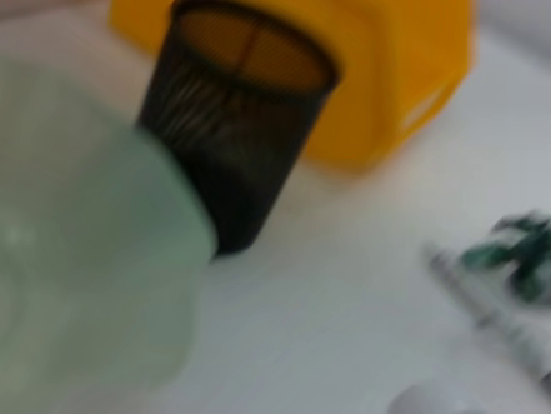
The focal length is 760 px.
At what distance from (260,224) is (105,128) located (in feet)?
0.310

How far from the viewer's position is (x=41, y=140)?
1.123ft

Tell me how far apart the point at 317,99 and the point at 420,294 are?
0.476 ft

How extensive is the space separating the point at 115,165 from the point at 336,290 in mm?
136

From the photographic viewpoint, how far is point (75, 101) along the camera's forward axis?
1.129 ft

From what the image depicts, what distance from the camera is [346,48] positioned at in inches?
16.57

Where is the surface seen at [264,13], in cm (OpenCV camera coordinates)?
(-0.6, -9.4, 37.2)

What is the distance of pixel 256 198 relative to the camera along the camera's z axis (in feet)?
1.197

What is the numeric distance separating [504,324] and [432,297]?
1.71 inches

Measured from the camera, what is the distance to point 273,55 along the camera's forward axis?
0.376 meters

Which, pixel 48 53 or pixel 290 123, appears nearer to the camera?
pixel 290 123

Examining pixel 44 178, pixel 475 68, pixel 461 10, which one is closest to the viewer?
pixel 44 178

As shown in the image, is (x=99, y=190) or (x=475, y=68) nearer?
(x=99, y=190)

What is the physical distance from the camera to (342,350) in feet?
1.200

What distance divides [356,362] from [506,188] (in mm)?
251

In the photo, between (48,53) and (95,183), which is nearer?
(95,183)

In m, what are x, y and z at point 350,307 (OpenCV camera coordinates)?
(0.038, 0.051, 0.392)

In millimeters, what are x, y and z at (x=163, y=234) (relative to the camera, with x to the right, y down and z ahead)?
(-46, 11, 310)

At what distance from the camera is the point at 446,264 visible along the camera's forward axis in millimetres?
456

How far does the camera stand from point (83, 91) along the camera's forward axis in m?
0.345

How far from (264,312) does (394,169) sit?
19.3 centimetres

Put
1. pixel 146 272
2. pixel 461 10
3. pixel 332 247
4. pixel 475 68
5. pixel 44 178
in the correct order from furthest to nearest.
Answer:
pixel 475 68
pixel 461 10
pixel 332 247
pixel 44 178
pixel 146 272

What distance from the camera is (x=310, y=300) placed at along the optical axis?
383 mm
